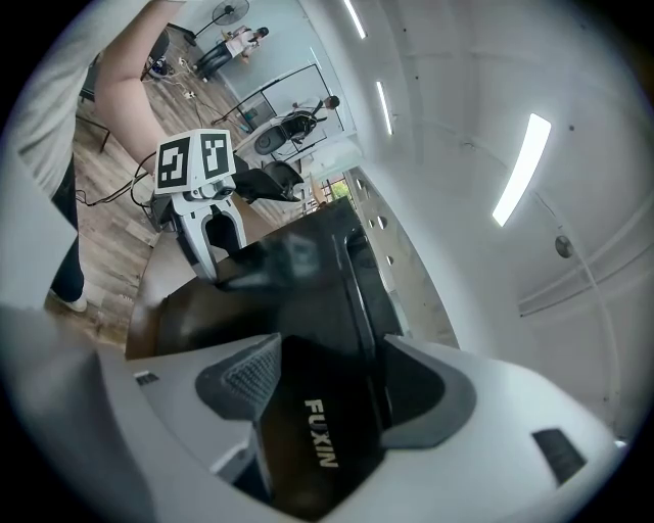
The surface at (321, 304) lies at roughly 12 cm from the camera.
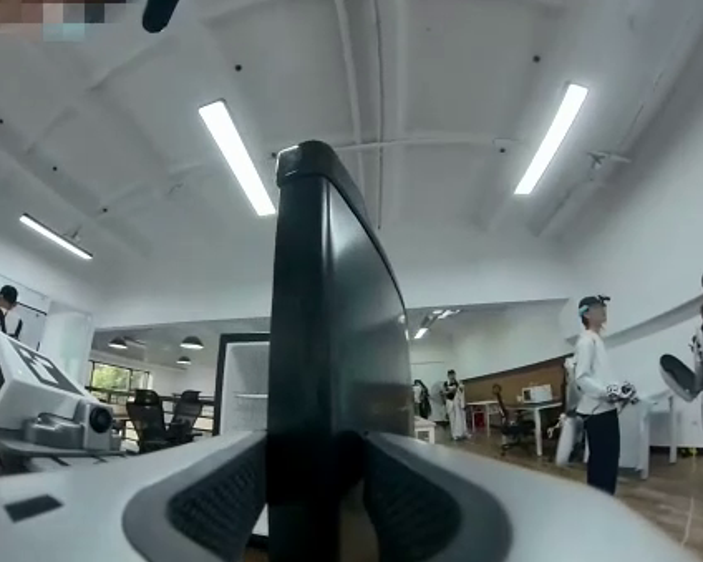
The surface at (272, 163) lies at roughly 285 cm from the camera.
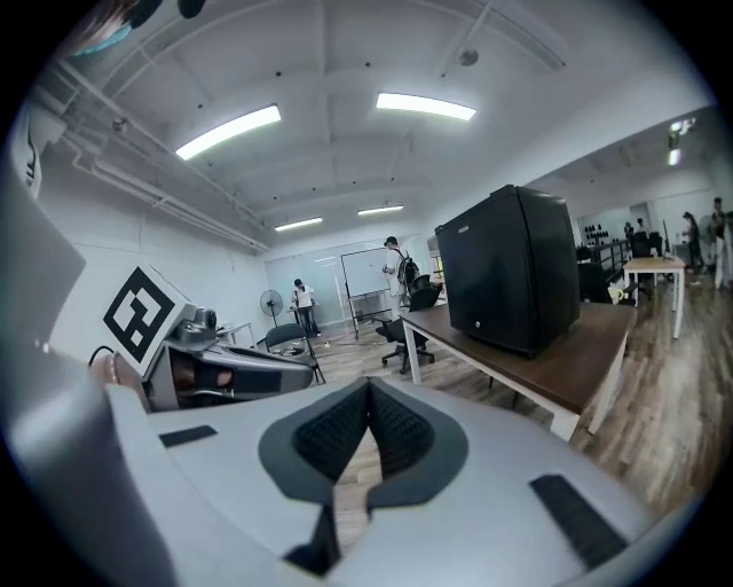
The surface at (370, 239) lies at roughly 544 cm from the camera.
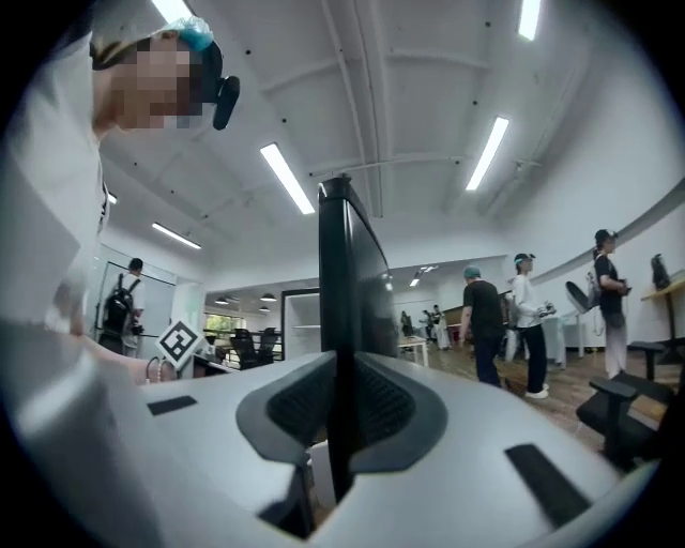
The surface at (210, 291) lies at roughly 420 cm from the camera.
